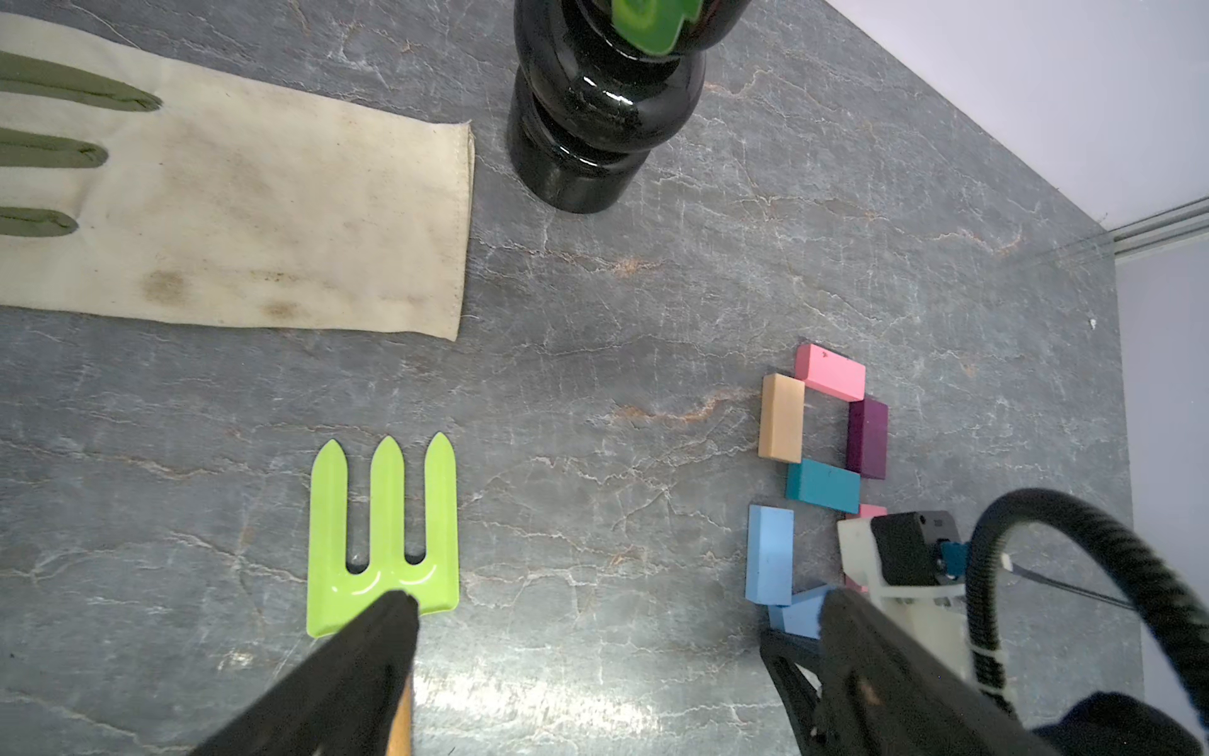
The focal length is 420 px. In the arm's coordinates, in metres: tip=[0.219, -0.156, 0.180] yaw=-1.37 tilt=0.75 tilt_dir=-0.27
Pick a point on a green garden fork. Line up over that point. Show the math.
Green garden fork: at (383, 536)
Where the gripper would land: (495, 518)
Gap right in the image: about -0.057 m
Gap up in the image: about -0.005 m
Image right, in the arm's axes = (cos(yaw), sin(yaw)) = (cos(-1.37), sin(-1.37)) = (0.199, -0.980)
Image up, in the arm's axes = (-sin(yaw), cos(yaw)) = (0.980, 0.199)
Move = gap right * image right + gap up * image up = -0.057 * (0.199, -0.980) + (-0.005) * (0.980, 0.199) = (-0.016, 0.055) m
Target = tip + move = (0.219, -0.156) + (-0.016, 0.055) = (0.203, -0.101) m
Length of the move = sqrt((-0.016)^2 + 0.055^2) = 0.057 m
Already lined up (within 0.02 m)? 0.057 >= 0.02, so no
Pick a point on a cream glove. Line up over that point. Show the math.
Cream glove: at (228, 210)
Where the gripper would land: (495, 518)
Gap right in the image: about -0.140 m
Gap up in the image: about 0.149 m
Image right, in the arm's axes = (cos(yaw), sin(yaw)) = (cos(-1.37), sin(-1.37)) = (0.199, -0.980)
Image up, in the arm's axes = (-sin(yaw), cos(yaw)) = (0.980, 0.199)
Move = gap right * image right + gap up * image up = -0.140 * (0.199, -0.980) + 0.149 * (0.980, 0.199) = (0.118, 0.167) m
Target = tip + move = (0.219, -0.156) + (0.118, 0.167) = (0.337, 0.011) m
Length of the move = sqrt(0.118^2 + 0.167^2) = 0.204 m
Already lined up (within 0.02 m)? 0.204 >= 0.02, so no
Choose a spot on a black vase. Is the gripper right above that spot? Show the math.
Black vase: at (602, 111)
Where the gripper would land: (495, 518)
Gap right in the image: about 0.031 m
Gap up in the image: about 0.191 m
Image right, in the arm's axes = (cos(yaw), sin(yaw)) = (cos(-1.37), sin(-1.37)) = (0.199, -0.980)
Image up, in the arm's axes = (-sin(yaw), cos(yaw)) = (0.980, 0.199)
Move = gap right * image right + gap up * image up = 0.031 * (0.199, -0.980) + 0.191 * (0.980, 0.199) = (0.193, 0.008) m
Target = tip + move = (0.219, -0.156) + (0.193, 0.008) = (0.412, -0.148) m
Length of the move = sqrt(0.193^2 + 0.008^2) = 0.193 m
Lined up (within 0.02 m)? 0.193 >= 0.02, so no
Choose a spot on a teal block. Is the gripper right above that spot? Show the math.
Teal block: at (823, 486)
Where the gripper would land: (495, 518)
Gap right in the image: about 0.240 m
Gap up in the image: about 0.012 m
Image right, in the arm's axes = (cos(yaw), sin(yaw)) = (cos(-1.37), sin(-1.37)) = (0.199, -0.980)
Image up, in the arm's axes = (-sin(yaw), cos(yaw)) = (0.980, 0.199)
Move = gap right * image right + gap up * image up = 0.240 * (0.199, -0.980) + 0.012 * (0.980, 0.199) = (0.060, -0.233) m
Target = tip + move = (0.219, -0.156) + (0.060, -0.233) = (0.279, -0.389) m
Length of the move = sqrt(0.060^2 + (-0.233)^2) = 0.241 m
Lined up (within 0.02 m)? 0.241 >= 0.02, so no
